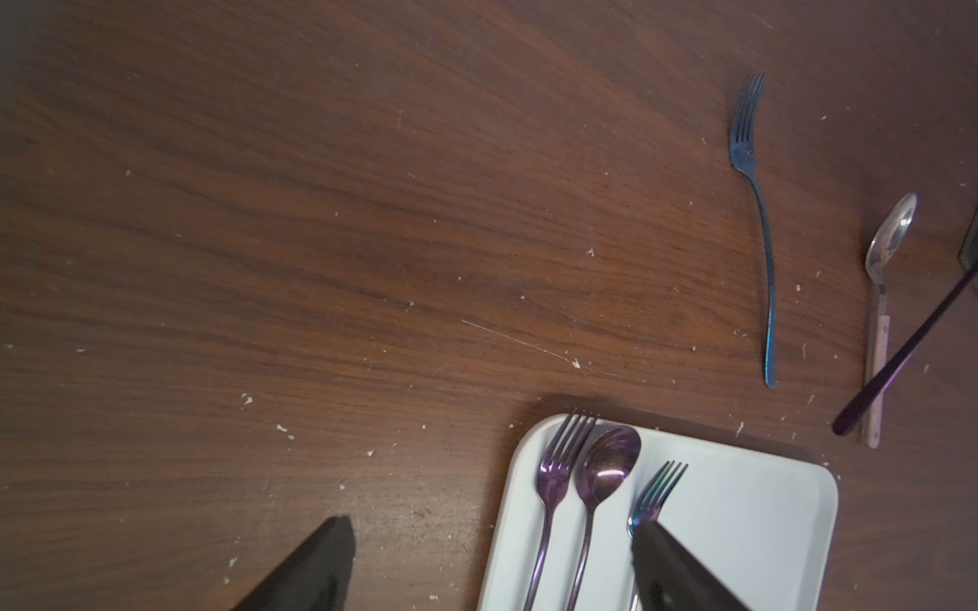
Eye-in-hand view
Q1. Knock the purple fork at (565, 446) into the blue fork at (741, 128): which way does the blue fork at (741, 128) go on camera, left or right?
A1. right

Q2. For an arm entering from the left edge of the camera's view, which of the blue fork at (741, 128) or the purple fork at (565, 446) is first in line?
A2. the purple fork

